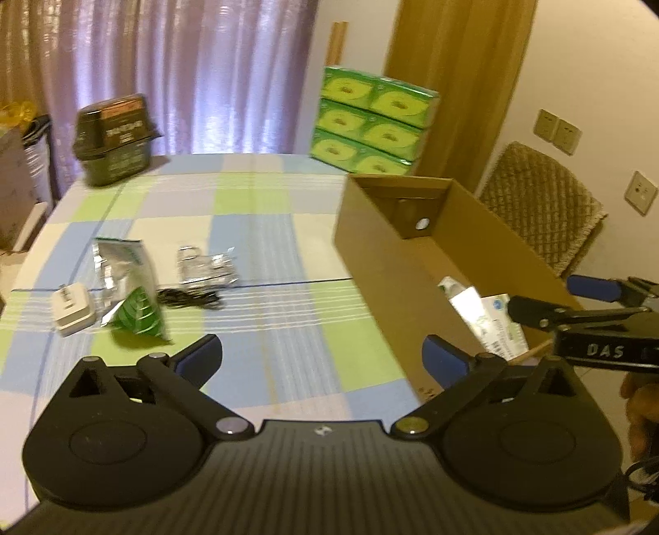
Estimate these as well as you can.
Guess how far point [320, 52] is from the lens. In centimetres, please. approx. 107.7 cm
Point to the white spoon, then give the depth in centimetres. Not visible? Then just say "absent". absent
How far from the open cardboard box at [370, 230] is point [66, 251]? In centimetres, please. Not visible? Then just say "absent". approx. 48.5 cm
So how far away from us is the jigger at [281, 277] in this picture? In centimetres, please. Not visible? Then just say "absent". absent
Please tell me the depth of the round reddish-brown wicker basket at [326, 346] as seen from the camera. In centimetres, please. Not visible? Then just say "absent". absent
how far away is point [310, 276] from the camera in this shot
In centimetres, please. approx. 44.7 cm
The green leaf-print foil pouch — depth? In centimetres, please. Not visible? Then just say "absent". approx. 30.4 cm
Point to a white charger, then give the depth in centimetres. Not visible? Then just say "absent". [72, 310], 28.2 cm
